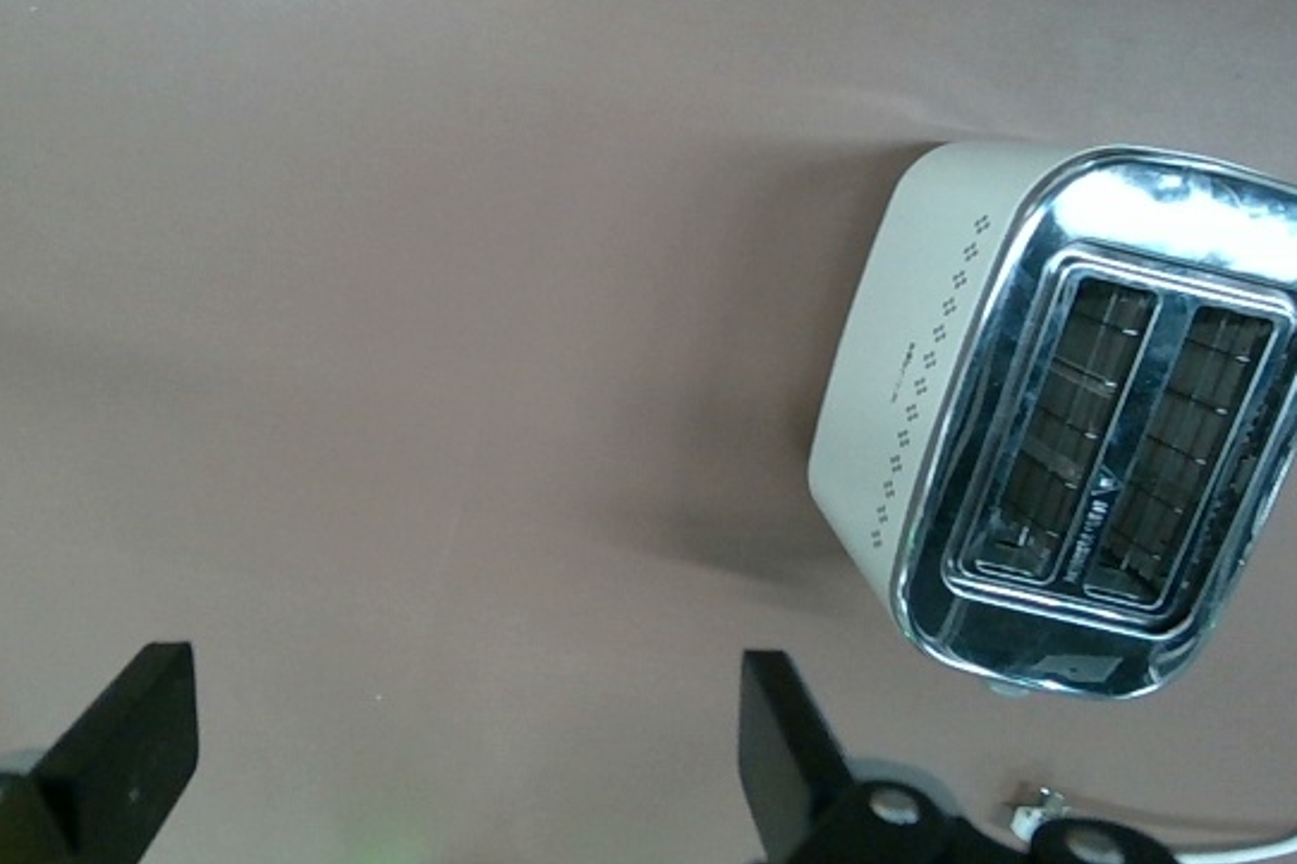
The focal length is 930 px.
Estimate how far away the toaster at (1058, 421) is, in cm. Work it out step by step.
Real size ≈ 24.6 cm
Opposite edges: (991, 679), (1130, 147)
Size in the image = √((1130 − 991)² + (679 − 147)²) = 550 px
Depth = focal length × real size ÷ size in the image = 930 × 24.6 ÷ 550 = 41.6 cm
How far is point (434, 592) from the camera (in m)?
0.621
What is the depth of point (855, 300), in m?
0.554
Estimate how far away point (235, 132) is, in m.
0.559
